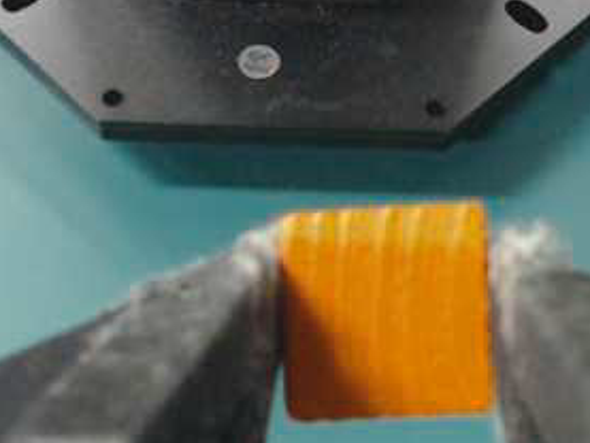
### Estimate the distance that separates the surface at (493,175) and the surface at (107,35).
0.103 m

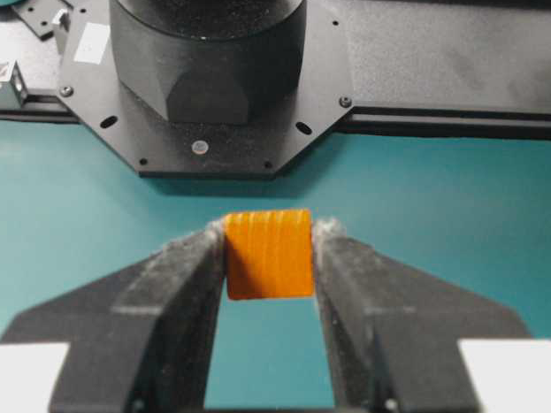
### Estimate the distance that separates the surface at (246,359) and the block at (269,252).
0.187 m

